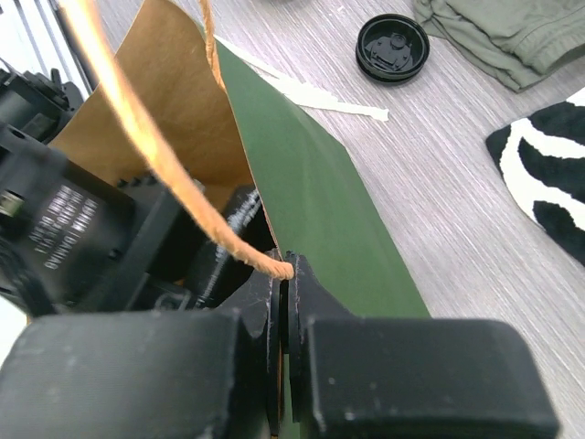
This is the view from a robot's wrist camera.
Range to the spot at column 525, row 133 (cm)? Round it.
It's about 41cm away.

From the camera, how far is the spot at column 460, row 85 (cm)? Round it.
I'd estimate 45cm.

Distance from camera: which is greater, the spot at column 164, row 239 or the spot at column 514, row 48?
I'd go with the spot at column 514, row 48.

